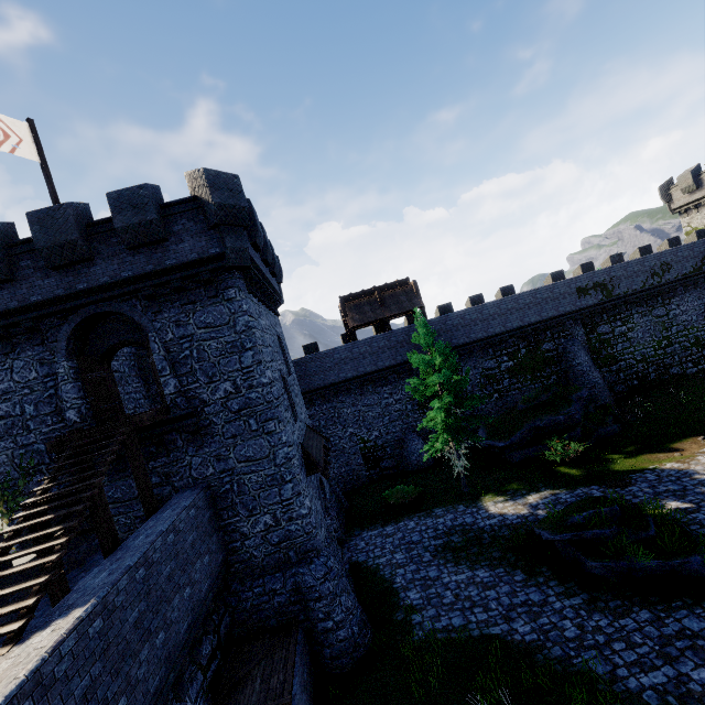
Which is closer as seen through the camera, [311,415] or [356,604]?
[356,604]

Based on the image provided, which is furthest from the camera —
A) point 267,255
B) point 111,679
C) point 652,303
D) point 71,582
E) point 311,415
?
point 652,303

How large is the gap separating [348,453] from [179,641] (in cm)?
1900

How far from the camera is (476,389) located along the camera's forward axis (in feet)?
91.0

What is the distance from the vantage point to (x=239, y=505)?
12.5 meters

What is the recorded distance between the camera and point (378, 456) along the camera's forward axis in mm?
27125

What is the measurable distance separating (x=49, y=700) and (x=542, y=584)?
44.2 ft

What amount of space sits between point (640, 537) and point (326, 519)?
11.6m

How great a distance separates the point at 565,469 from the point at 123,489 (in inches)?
816

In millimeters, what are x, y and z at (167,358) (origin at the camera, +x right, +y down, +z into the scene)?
(-6465, 212, 12352)

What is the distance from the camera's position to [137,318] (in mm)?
12258

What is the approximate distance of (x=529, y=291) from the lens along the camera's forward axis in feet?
90.6

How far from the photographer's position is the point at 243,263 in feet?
41.0

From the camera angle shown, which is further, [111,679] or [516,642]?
[516,642]

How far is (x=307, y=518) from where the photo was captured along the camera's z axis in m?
12.8

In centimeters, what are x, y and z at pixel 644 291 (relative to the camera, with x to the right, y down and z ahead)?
(2361, -493, 2845)

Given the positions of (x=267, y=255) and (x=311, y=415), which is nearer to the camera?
(x=267, y=255)

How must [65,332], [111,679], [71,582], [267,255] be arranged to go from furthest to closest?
[267,255]
[65,332]
[71,582]
[111,679]

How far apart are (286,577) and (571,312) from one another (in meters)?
27.3

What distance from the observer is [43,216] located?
1119 cm

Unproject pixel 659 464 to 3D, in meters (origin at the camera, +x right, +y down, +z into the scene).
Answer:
(15.12, 5.51, 17.38)

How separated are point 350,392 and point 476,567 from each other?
14.8 metres

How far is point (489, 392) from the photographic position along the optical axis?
1096 inches
